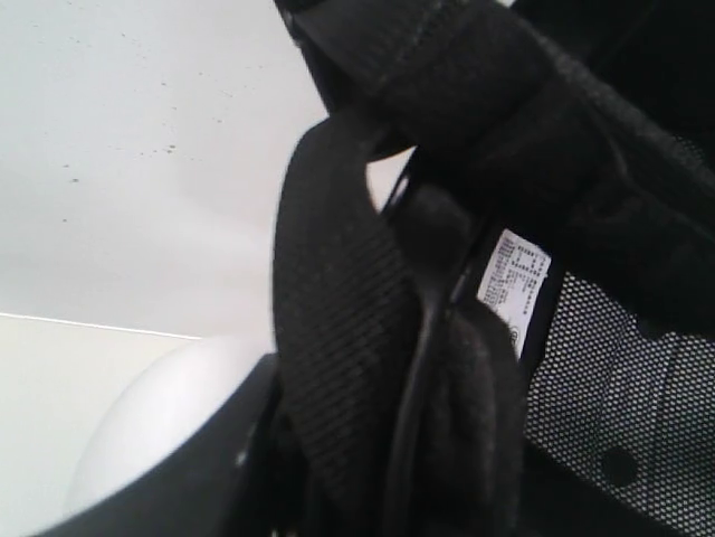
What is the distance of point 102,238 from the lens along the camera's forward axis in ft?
2.48

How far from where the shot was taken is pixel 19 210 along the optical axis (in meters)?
0.68

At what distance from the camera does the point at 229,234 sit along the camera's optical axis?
787mm

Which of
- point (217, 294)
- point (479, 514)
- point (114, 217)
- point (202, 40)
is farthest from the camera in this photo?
point (217, 294)

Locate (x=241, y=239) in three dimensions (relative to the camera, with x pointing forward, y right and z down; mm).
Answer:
(802, -167, -8)

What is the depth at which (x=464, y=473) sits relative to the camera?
6.7 cm

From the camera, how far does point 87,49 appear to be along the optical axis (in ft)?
1.67

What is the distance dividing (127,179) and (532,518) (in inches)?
26.62

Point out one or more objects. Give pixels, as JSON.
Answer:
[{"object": "strap", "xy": [336, 337]}]

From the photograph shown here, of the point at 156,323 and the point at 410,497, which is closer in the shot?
the point at 410,497

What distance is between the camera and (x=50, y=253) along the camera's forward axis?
2.537 ft

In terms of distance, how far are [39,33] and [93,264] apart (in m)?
0.40

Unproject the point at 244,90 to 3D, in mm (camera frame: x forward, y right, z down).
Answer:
(567, -115, -159)

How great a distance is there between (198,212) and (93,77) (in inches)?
9.25

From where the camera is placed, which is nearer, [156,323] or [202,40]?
[202,40]

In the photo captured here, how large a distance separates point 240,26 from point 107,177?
0.27 m

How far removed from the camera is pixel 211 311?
0.98 metres

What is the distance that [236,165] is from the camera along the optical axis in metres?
0.66
